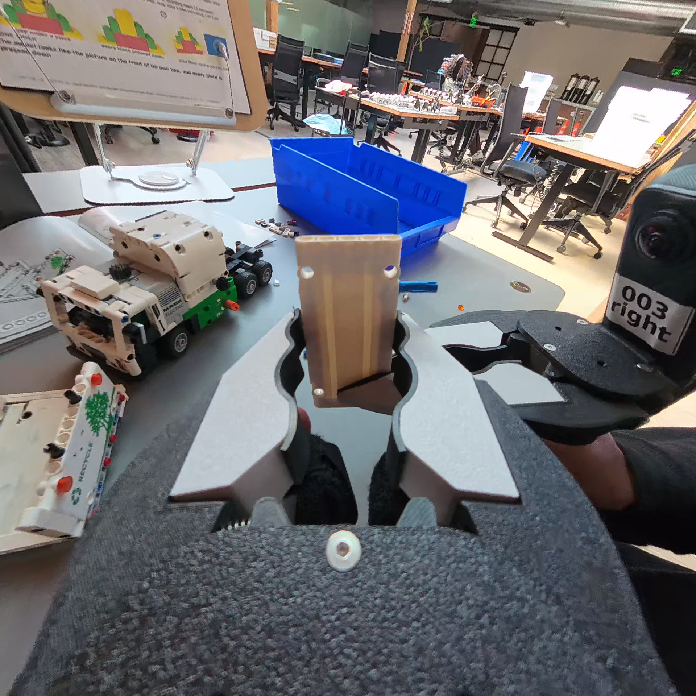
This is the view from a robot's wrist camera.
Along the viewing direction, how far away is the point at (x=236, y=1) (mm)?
431 millimeters
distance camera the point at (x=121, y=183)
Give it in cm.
50.0 centimeters
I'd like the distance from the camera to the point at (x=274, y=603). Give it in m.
0.044 meters
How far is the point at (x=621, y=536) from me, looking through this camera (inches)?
8.6 inches
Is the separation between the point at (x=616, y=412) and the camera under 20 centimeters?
Yes
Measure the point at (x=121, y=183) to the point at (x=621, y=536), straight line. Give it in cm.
78.1 centimeters
